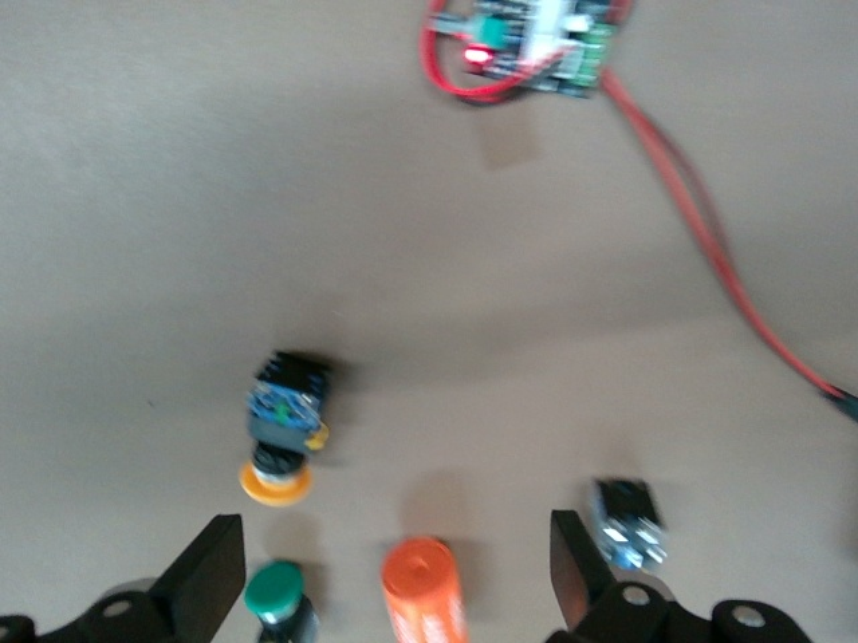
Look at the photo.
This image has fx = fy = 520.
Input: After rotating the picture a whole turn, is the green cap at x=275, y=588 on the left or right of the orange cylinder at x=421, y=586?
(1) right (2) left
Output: 2
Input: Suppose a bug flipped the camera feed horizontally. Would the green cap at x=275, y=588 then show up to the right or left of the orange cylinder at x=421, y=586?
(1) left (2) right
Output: 2
